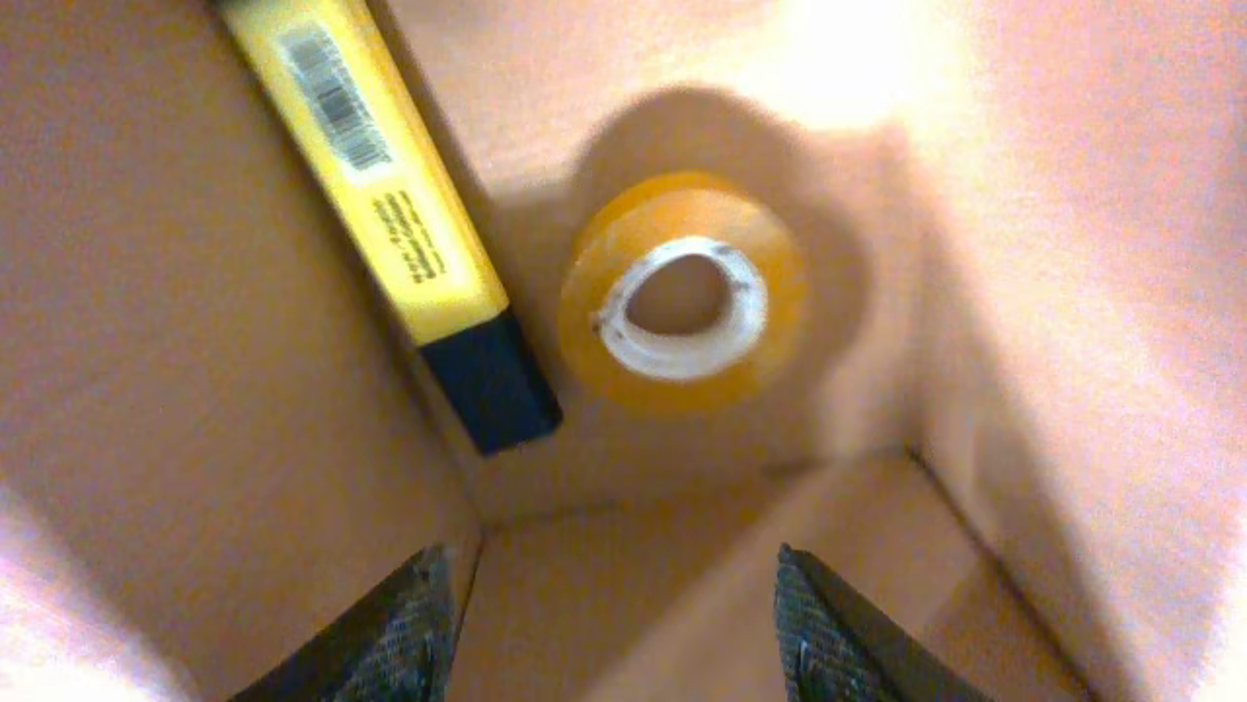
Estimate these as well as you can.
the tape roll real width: 5.8 cm
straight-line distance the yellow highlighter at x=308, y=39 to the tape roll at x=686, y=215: 8.4 cm
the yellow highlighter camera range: 12.3 cm
